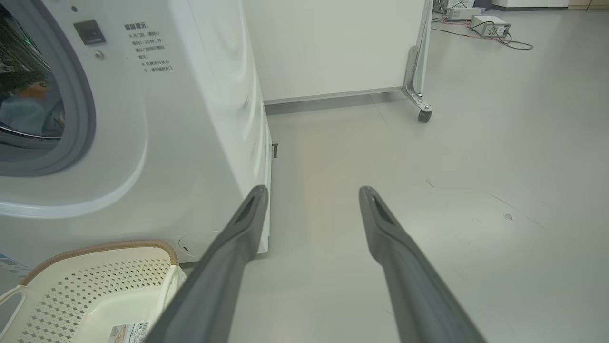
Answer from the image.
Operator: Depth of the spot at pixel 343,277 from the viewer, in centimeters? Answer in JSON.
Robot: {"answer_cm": 48.3}
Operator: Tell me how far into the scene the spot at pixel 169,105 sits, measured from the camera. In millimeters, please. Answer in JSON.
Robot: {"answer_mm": 256}
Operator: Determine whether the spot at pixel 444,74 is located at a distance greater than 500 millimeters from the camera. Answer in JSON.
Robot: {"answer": true}
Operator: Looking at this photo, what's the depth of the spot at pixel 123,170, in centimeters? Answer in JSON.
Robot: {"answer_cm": 33.0}
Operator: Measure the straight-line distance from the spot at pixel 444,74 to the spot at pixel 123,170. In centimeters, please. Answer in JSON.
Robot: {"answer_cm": 136.3}
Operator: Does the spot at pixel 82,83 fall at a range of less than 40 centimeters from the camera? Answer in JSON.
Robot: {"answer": true}
